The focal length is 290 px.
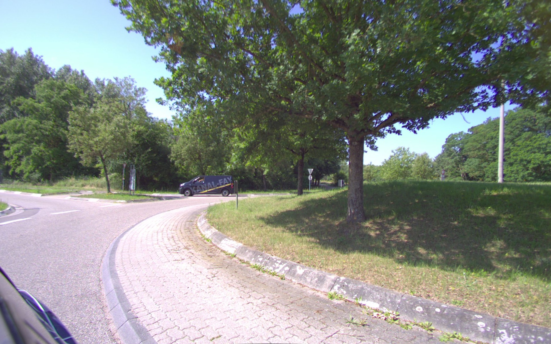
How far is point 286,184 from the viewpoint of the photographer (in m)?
38.6

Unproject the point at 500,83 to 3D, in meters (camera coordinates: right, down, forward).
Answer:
(3.14, -1.17, 3.93)

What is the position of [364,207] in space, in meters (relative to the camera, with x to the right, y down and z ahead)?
(2.16, 0.83, 6.65)

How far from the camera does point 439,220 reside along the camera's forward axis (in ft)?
19.8

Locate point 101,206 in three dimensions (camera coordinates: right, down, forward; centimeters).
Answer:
(-923, 190, 1554)

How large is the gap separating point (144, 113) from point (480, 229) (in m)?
33.6

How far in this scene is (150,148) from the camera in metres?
32.8

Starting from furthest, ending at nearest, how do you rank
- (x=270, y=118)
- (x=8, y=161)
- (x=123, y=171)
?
1. (x=8, y=161)
2. (x=123, y=171)
3. (x=270, y=118)

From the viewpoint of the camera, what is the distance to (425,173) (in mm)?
40053

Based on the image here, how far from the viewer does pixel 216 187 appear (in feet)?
82.4

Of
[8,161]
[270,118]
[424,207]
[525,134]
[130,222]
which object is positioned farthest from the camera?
[525,134]

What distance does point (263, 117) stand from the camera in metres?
7.59

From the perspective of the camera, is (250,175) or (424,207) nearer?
(424,207)

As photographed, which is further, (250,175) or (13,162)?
(13,162)

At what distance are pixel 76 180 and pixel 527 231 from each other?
43561 mm

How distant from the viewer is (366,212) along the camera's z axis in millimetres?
6683

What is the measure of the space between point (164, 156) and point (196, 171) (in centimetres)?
417

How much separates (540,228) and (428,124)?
9.11 ft

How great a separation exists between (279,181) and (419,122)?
32.1 metres

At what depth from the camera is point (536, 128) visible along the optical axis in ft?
178

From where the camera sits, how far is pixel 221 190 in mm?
25234

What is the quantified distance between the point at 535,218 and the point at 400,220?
2426mm
